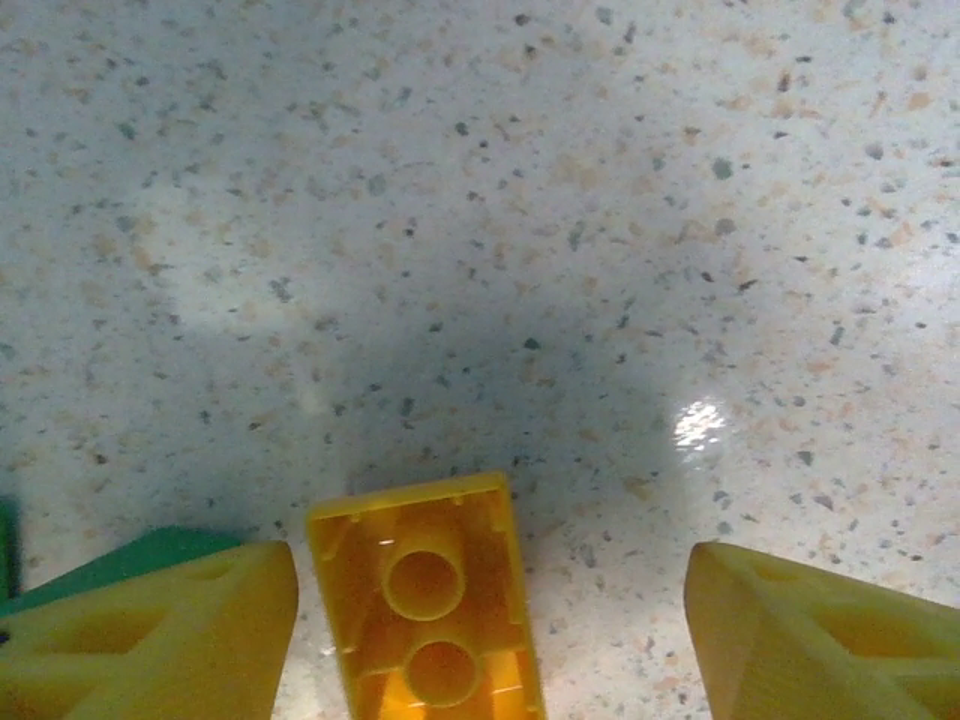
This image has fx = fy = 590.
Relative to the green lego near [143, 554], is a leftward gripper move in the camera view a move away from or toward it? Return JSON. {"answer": "toward"}
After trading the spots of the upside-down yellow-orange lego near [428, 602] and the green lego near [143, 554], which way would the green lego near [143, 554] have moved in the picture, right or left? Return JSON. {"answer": "right"}
